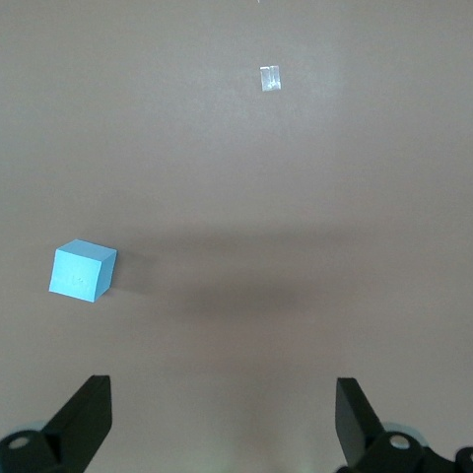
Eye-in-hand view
Along where the gripper points, the separation between its tips and the blue block is 336 millimetres.
Viewed through the wrist-mounted camera, the blue block is displaced vertically from the gripper's boresight by 3 millimetres up.
Compared with the jaws, the blue block is off to the left.
